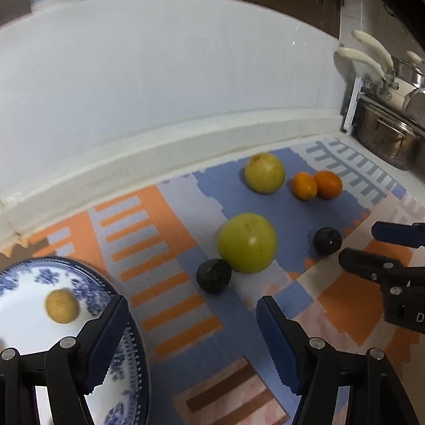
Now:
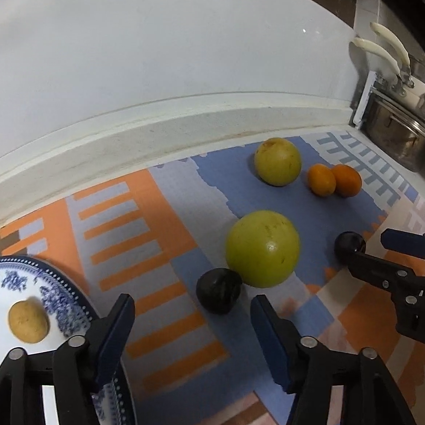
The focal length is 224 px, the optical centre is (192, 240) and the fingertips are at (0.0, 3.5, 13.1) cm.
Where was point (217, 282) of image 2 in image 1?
[211, 269]
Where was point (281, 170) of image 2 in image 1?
[266, 180]
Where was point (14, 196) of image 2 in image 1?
[41, 208]
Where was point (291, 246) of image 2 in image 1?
[268, 238]
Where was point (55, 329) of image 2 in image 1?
[84, 310]
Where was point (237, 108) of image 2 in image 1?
[230, 127]
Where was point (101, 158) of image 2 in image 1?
[116, 176]
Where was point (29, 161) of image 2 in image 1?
[54, 179]
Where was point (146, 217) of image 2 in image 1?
[156, 224]
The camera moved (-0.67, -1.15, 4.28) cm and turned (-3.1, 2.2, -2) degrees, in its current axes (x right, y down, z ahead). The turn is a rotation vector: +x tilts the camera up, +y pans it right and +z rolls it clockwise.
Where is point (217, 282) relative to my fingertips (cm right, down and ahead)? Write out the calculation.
Match in image 1: (211, 269)
Lens distortion: small
Corrected for the turn = (211, 269) rotated by (3.1, -2.2, 2) degrees = (201, 257)
Disparity in y = 257 − 282 = -25 px
Pixels from centre = 257 − 240 = 17 px
Depth = (focal length × move down − pixels from centre × move ahead) / disparity = (224 × (-1.15) − 17 × 4.28) / (-25) = (-257.6 − 72.76) / (-25) = -330.36 / (-25) = 13.2 cm
Right of the camera = (x − centre x) × depth / focal length = (217 − 192) × 13.2 / 224 = 1.5 cm
Down from the camera = (y − centre y) × depth / focal length = (282 − 240) × 13.2 / 224 = 2.5 cm
Offset = (right, down, depth) − fingertips = (1.5, 2.5, 13.2) − (0.0, 3.5, 13.1) = (1.5, -1.0, 0.1) cm
Between the fingers? yes
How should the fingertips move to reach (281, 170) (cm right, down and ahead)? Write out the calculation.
Match in image 1: (266, 180)
Lens distortion: too large to triangulate
Estimated depth ≈ 19.1 cm
Right of the camera ≈ 8.4 cm
Down from the camera ≈ -6.6 cm
Offset = (right, down, depth) − fingertips = (8.4, -6.6, 19.1) − (0.0, 3.5, 13.1) = (8.4, -10.1, 6.0) cm
Between the fingers? no
